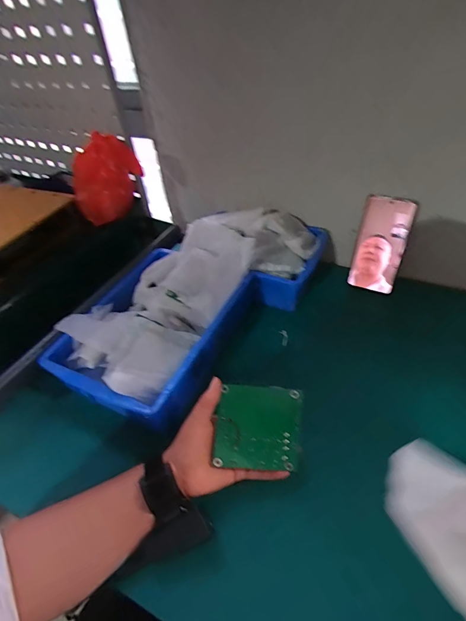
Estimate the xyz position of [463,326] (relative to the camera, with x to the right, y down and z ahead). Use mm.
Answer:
(359, 25, 530)

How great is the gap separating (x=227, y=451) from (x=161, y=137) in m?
0.599

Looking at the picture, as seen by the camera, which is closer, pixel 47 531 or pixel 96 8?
pixel 47 531

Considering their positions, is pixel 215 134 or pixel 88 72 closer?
pixel 88 72

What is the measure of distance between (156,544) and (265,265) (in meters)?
0.411

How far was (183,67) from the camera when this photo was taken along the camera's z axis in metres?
0.663

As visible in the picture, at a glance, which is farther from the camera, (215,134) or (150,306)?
(215,134)

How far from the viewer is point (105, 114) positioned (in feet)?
1.995

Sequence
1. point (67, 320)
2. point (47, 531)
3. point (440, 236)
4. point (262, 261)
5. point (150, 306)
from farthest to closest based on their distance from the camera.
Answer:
1. point (440, 236)
2. point (262, 261)
3. point (150, 306)
4. point (67, 320)
5. point (47, 531)

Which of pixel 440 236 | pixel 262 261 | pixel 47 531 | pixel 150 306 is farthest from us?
pixel 440 236

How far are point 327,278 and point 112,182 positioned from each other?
1.466 ft

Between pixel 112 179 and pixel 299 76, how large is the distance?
38.3cm

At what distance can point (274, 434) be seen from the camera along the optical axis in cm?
38.0

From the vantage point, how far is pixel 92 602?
1.710 feet

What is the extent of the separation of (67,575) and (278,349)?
1.229ft

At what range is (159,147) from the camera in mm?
689

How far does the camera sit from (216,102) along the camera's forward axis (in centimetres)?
58.1

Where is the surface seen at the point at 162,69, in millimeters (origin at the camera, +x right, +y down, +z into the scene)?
(-123, -423, 597)

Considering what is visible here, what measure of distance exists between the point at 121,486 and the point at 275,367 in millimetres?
263

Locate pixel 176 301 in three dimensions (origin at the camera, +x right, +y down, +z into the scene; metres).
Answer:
(-0.085, -0.014, 0.509)

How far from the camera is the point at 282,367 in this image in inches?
20.53

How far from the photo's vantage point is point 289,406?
0.384 meters

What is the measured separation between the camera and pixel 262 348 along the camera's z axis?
54.6 cm
